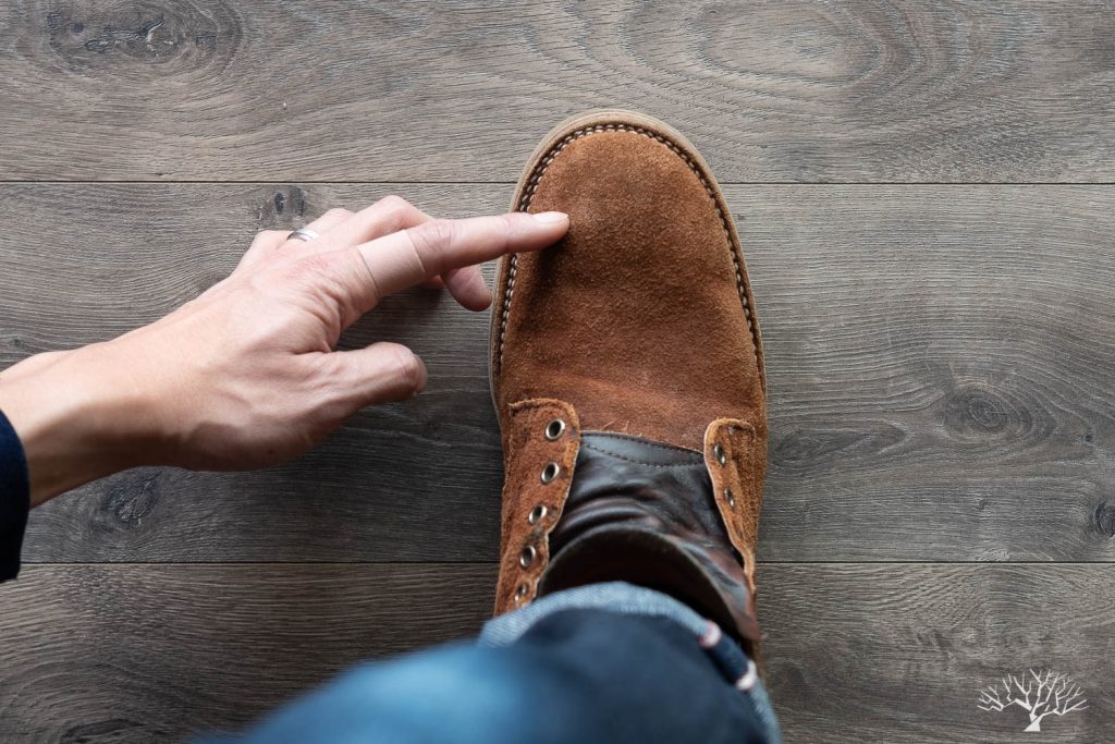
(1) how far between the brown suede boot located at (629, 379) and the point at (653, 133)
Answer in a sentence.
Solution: It's about 10.0 cm.
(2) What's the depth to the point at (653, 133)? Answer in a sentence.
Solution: That's 40.8 cm.
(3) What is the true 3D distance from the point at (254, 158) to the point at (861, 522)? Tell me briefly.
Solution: Close to 30.3 cm.
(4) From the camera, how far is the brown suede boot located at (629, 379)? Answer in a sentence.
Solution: I'd estimate 41.1 cm.
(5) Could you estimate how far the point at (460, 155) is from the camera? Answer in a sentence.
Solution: It's roughly 42.9 cm from the lens.
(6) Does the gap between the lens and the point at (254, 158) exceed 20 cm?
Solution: Yes.
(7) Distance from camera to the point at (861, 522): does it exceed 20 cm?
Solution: Yes.
